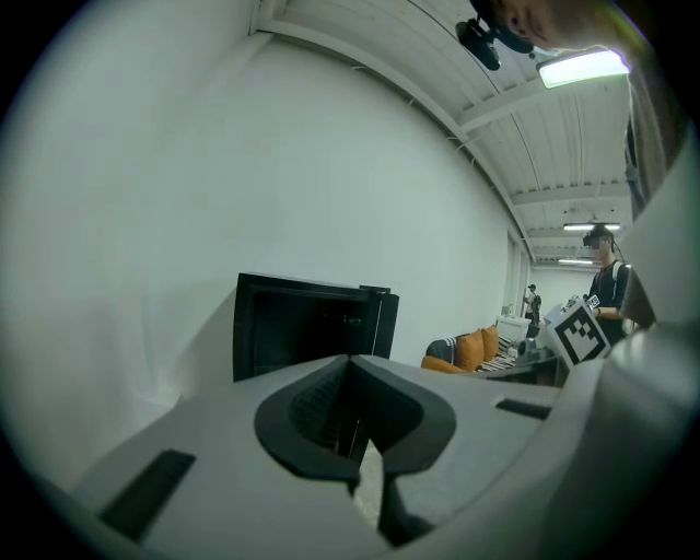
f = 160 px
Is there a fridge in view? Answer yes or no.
yes
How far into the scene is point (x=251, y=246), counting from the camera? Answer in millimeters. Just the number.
643
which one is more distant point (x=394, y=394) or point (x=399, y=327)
point (x=399, y=327)
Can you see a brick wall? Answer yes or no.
no
